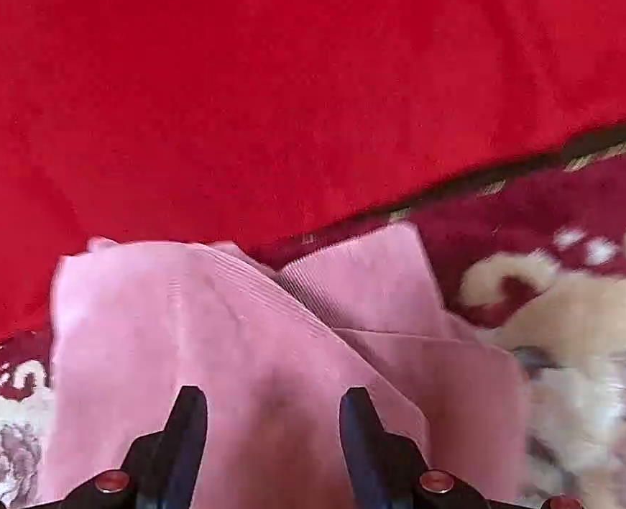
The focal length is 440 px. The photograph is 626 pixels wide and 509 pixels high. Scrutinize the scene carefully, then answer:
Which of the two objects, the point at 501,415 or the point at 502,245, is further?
the point at 502,245

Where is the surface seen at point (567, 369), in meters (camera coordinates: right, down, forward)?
(0.121, 0.051, 0.178)

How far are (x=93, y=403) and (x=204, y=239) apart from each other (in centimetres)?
19.3

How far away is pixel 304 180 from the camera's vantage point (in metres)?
0.317

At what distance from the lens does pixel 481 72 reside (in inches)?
10.17

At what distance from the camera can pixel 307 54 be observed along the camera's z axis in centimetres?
28.8

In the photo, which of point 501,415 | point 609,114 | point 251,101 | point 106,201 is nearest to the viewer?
point 501,415

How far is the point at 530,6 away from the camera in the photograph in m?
0.234

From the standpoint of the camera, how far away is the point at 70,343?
0.669 ft

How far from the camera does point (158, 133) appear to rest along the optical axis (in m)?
0.337

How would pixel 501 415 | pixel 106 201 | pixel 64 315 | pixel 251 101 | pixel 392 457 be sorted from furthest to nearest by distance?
pixel 106 201, pixel 251 101, pixel 64 315, pixel 501 415, pixel 392 457

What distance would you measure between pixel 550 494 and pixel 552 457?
1.6 centimetres

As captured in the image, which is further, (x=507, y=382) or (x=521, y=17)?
(x=521, y=17)

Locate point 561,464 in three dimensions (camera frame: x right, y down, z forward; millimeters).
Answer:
(110, 87, 153)

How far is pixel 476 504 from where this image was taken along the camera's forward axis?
7.1 centimetres

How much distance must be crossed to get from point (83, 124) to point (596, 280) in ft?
1.346

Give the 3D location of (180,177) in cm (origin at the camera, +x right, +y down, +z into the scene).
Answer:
(-10.6, -6.3, 34.3)

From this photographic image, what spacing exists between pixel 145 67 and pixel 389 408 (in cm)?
31.9

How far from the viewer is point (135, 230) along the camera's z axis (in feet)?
1.209

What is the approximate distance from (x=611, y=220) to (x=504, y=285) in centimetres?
8.1

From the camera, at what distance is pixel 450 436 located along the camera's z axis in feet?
0.465

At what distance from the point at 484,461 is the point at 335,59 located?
0.258 meters

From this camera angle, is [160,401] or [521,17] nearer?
[160,401]
